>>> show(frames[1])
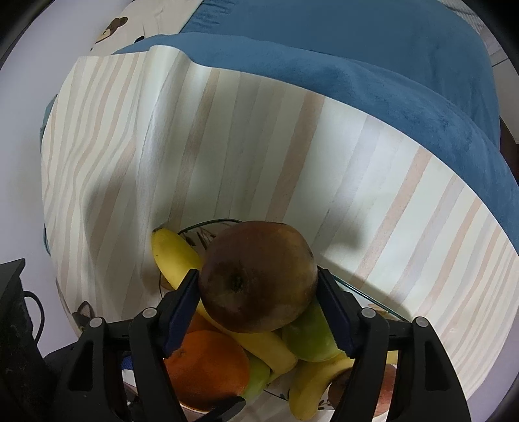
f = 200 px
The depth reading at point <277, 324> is 0.092 m.
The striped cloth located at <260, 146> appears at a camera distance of 0.116 m.
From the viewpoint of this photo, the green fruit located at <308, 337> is 0.107 m away.
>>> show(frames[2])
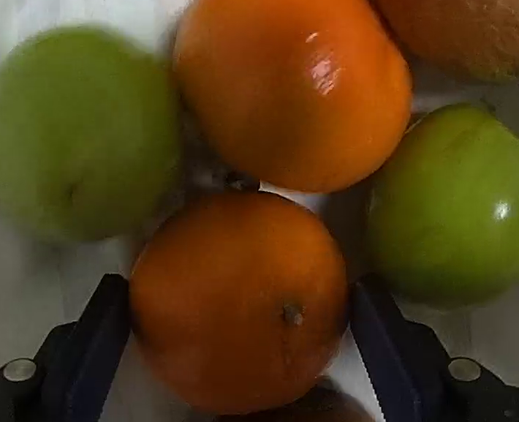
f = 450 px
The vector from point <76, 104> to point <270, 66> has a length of 0.037 m.
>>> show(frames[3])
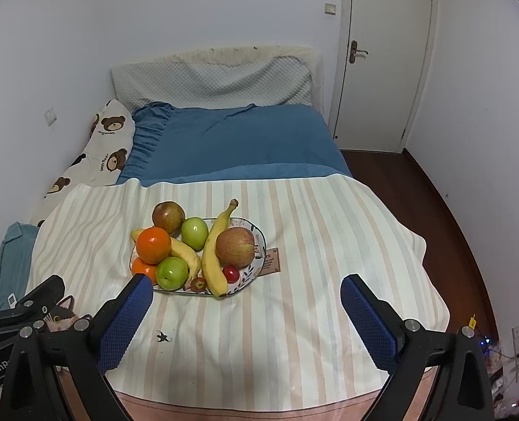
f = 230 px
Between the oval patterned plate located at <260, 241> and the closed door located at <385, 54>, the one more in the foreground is the oval patterned plate.
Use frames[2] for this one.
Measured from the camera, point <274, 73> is 0.081 m away.
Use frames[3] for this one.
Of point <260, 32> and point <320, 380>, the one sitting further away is point <260, 32>.
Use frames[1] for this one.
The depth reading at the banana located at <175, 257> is 0.127 m.
